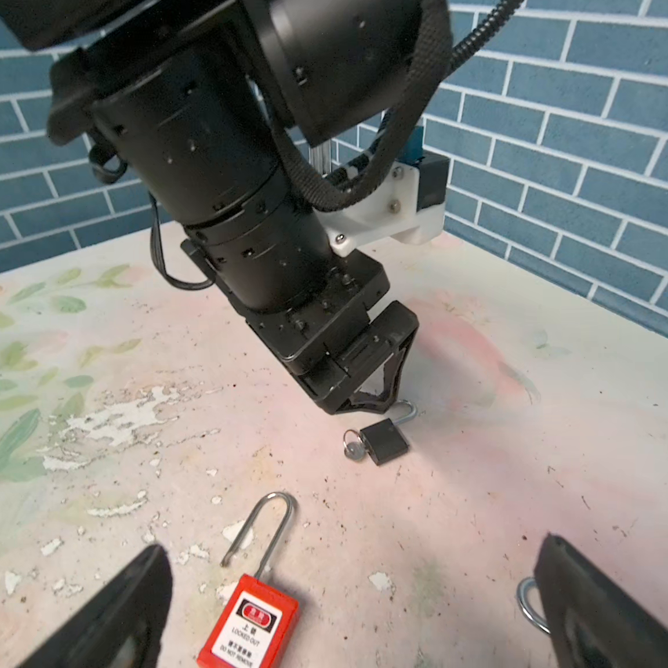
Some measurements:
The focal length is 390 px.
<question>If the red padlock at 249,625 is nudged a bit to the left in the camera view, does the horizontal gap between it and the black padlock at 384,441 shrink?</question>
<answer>No.</answer>
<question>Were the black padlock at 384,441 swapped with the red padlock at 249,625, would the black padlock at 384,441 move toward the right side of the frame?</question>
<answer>No.</answer>
